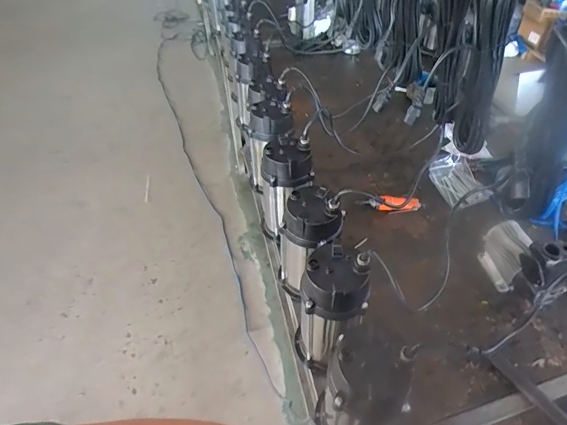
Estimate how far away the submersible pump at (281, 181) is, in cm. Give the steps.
Opposite edges: (273, 141), (275, 238)
Physical span ≈ 24.1 cm
Span in pixels = √((275 - 273)² + (238 - 141)²) = 97 px
Focal length ≈ 390 px
Distance = focal length × physical span / span in pixels = 390 × 24.1 / 97 = 96.9 cm
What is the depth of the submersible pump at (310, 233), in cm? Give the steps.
Opposite edges: (334, 194), (280, 278)
Physical span ≈ 21.6 cm
Span in pixels = √((334 - 280)² + (278 - 194)²) = 100 px
Distance = focal length × physical span / span in pixels = 390 × 21.6 / 100 = 84.2 cm
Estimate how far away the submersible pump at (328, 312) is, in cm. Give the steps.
Opposite edges: (337, 243), (319, 368)
Physical span ≈ 23.2 cm
Span in pixels = √((337 - 319)² + (368 - 243)²) = 126 px
Distance = focal length × physical span / span in pixels = 390 × 23.2 / 126 = 71.8 cm
